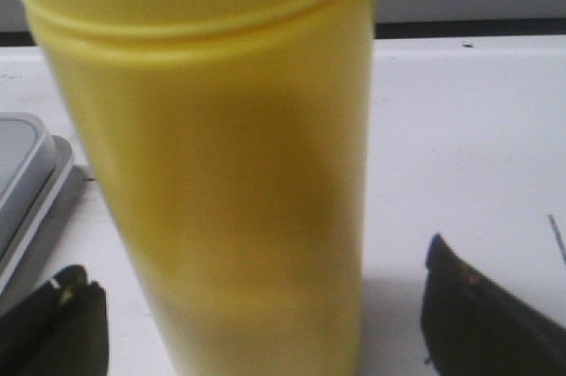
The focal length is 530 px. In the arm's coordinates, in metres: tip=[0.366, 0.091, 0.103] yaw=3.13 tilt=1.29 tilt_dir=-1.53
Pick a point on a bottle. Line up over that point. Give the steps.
Bottle: at (233, 178)
Where the gripper would land: (260, 298)
Error right in the image: about 0.002 m
Error up in the image: about -0.001 m
Image right, in the arm's axes = (cos(yaw), sin(yaw)) = (cos(3.13), sin(3.13)) = (-1.000, 0.012)
Image up, in the arm's axes = (-sin(yaw), cos(yaw)) = (-0.012, -1.000)
Move = error right * image right + error up * image up = 0.002 * (-1.000, 0.012) + (-0.001) * (-0.012, -1.000) = (-0.002, 0.001) m
Target = tip + move = (0.366, 0.091) + (-0.002, 0.001) = (0.364, 0.092) m
Distance to move = sqrt((-0.002)^2 + 0.001^2) = 0.002 m
Lined up before moving (within 0.02 m)? 0.002 < 0.02, so yes
